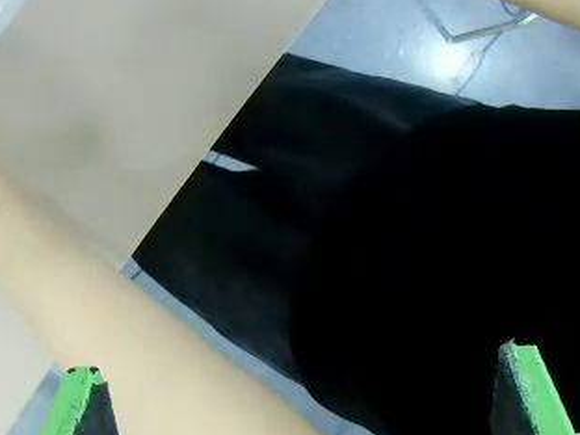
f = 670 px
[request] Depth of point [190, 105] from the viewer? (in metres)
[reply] 0.528 metres
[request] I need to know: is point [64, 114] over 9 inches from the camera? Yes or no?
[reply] yes
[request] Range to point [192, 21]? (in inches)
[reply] 19.9 inches
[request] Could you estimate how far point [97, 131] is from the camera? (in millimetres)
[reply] 490 millimetres
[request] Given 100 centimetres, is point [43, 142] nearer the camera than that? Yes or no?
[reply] yes
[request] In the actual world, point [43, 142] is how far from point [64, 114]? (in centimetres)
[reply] 2.5 centimetres
